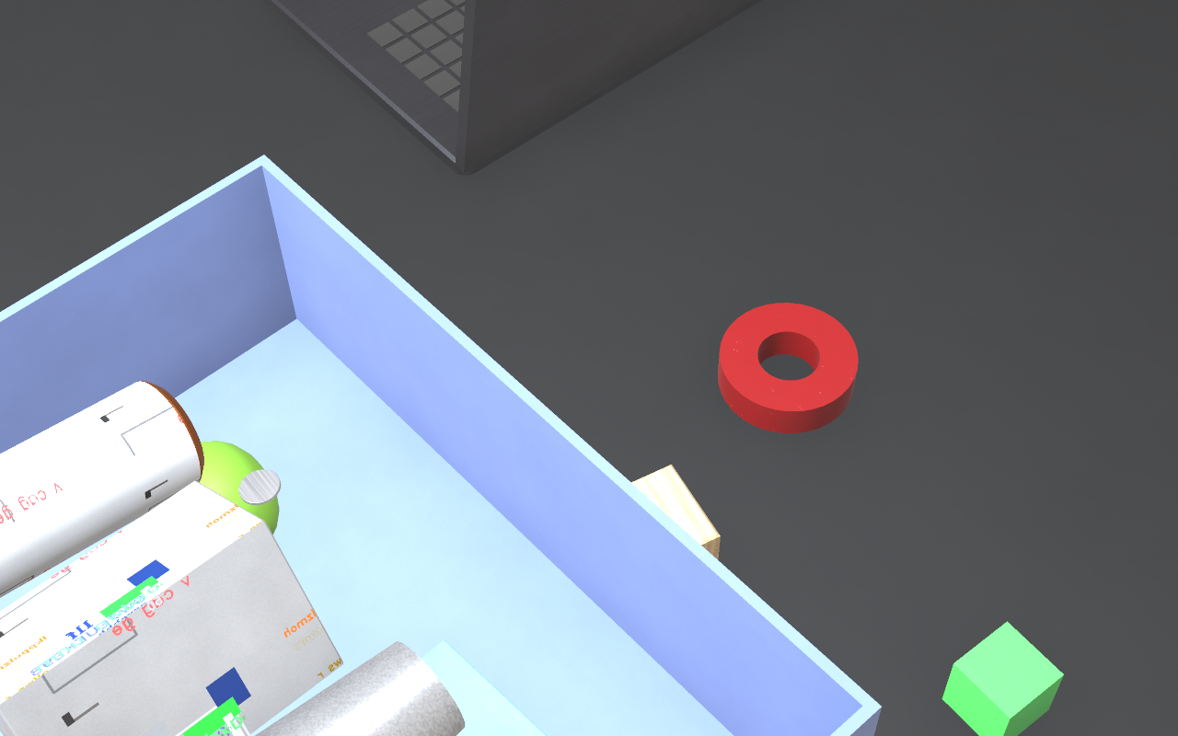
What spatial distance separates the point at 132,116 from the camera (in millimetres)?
1030

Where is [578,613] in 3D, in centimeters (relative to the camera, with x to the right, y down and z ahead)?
(-0.5, 11.6, 81.7)

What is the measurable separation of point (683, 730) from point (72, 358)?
0.337 metres

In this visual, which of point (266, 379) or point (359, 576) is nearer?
point (359, 576)

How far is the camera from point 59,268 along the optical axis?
957mm

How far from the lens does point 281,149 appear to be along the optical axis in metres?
1.011

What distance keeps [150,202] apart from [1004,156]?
49.1cm

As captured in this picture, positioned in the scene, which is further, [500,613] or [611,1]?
[611,1]

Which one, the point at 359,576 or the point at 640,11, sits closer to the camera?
the point at 359,576

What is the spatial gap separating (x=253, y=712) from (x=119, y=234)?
1.230 feet

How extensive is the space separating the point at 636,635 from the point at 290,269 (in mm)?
263

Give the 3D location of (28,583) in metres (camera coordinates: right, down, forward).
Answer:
(-0.269, 0.103, 0.830)

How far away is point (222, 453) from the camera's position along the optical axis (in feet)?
2.636

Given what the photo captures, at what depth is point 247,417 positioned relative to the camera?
2.917ft

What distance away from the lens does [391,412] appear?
35.03 inches

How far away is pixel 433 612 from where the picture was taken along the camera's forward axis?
81.8 centimetres

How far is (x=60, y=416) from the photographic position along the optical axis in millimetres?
844

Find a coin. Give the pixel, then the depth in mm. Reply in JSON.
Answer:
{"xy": [259, 487], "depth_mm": 791}
